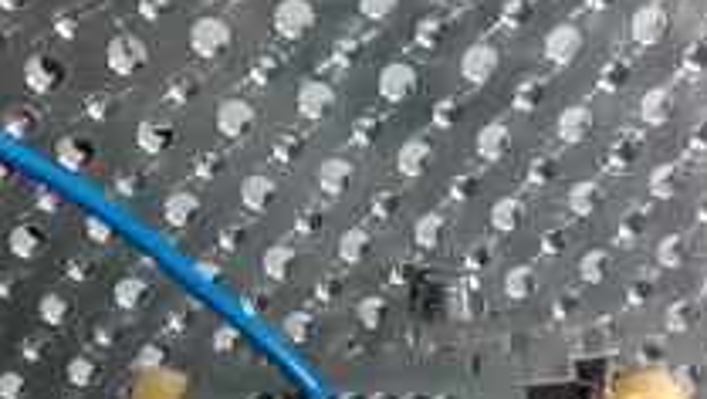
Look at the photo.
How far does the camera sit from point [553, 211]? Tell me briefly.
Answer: Measured from the camera, point [553, 211] is 254 millimetres away.
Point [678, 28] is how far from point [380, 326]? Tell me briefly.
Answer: A straight line from point [380, 326] to point [678, 28] would be 105 millimetres long.
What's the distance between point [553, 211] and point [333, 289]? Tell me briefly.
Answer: A straight line from point [553, 211] to point [333, 289] would be 60 millimetres long.
